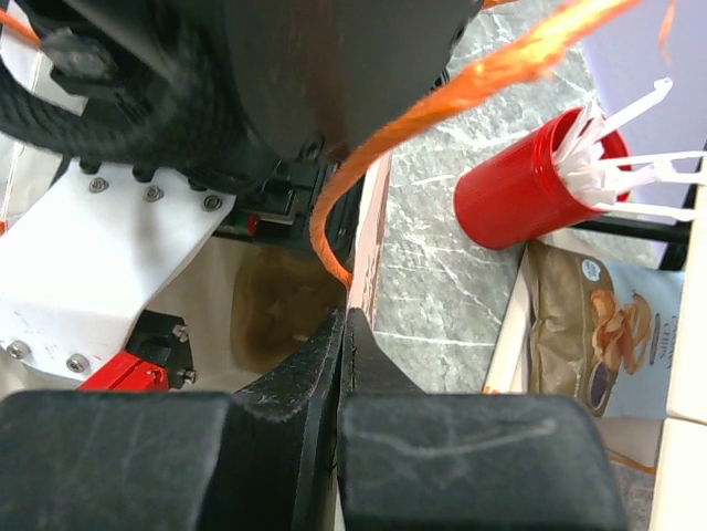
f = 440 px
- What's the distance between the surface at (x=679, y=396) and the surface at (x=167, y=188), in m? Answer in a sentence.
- The Euclidean distance from the surface at (x=679, y=396) to the surface at (x=167, y=188) measures 0.340 m.
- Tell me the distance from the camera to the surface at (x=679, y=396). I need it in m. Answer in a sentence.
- The picture puts the surface at (x=679, y=396) at a depth of 0.294 m.
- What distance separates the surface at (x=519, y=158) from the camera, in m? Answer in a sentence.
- The range from the camera to the surface at (x=519, y=158) is 0.423 m.
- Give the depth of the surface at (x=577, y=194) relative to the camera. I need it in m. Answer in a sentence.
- The camera sees the surface at (x=577, y=194) at a depth of 0.375 m.
